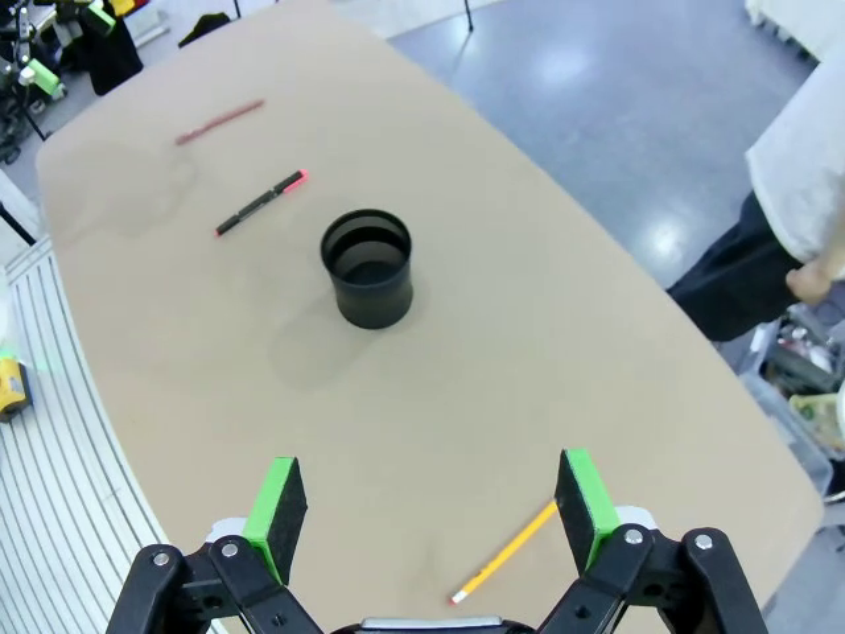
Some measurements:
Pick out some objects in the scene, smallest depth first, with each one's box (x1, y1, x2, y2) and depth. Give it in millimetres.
1. yellow pencil: [450, 501, 557, 605]; 424 mm
2. black cup: [321, 209, 413, 329]; 485 mm

